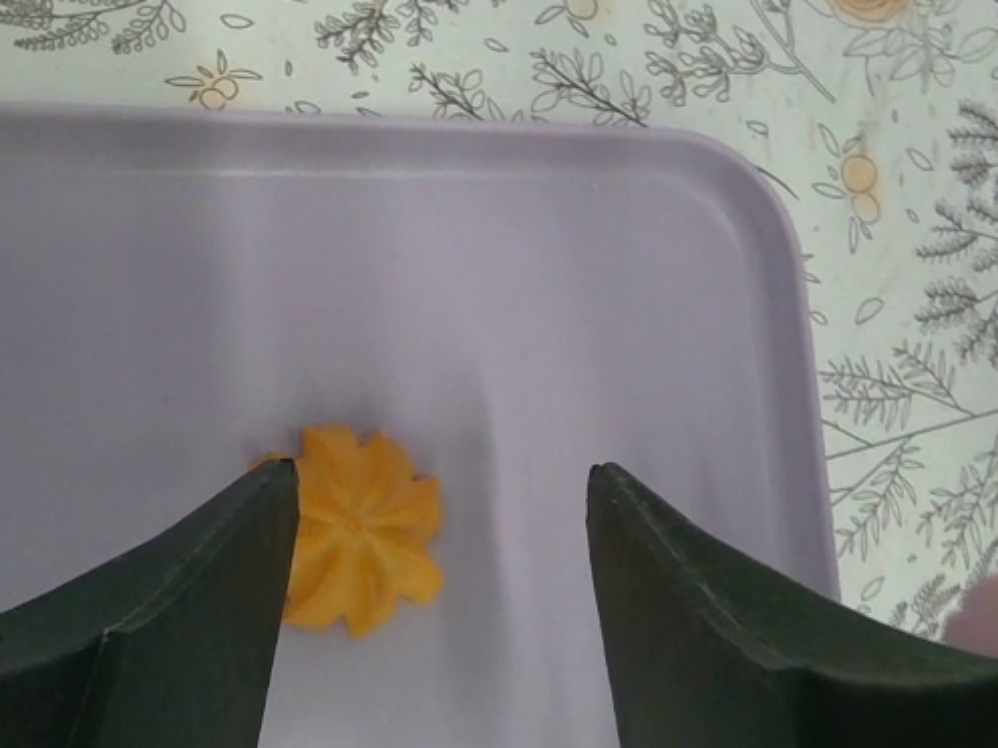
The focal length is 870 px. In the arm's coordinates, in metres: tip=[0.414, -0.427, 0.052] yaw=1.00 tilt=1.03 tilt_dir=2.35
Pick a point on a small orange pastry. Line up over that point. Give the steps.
Small orange pastry: at (367, 497)
Going straight down, the gripper lands at: (394, 480)
Error right in the image ≈ -0.006 m
Error up in the image ≈ -0.002 m
Image right, in the arm's axes = (cos(yaw), sin(yaw)) = (cos(1.00), sin(1.00)) = (0.540, 0.841)
Image up, in the arm's axes = (-sin(yaw), cos(yaw)) = (-0.841, 0.540)
Move = error right · image right + error up · image up = -0.006 · (0.540, 0.841) + (-0.002) · (-0.841, 0.540) = (-0.002, -0.006) m
New position = tip + move = (0.414, -0.427) + (-0.002, -0.006) = (0.412, -0.433) m
Distance to move = √((-0.002)² + (-0.006)²) = 0.006 m
Lined up to begin with (within 0.02 m)? 0.006 < 0.02, so yes
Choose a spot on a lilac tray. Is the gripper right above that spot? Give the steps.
Lilac tray: at (59, 296)
Going straight down, the gripper lands at: (394, 480)
Error right in the image ≈ -0.065 m
Error up in the image ≈ 0.037 m
Image right, in the arm's axes = (cos(yaw), sin(yaw)) = (cos(1.00), sin(1.00)) = (0.540, 0.841)
Image up, in the arm's axes = (-sin(yaw), cos(yaw)) = (-0.841, 0.540)
Move = error right · image right + error up · image up = -0.065 · (0.540, 0.841) + 0.037 · (-0.841, 0.540) = (-0.066, -0.035) m
New position = tip + move = (0.414, -0.427) + (-0.066, -0.035) = (0.348, -0.462) m
Distance to move = √((-0.066)² + (-0.035)²) = 0.075 m
Lined up (within 0.02 m)? 0.075 ≥ 0.02, so no
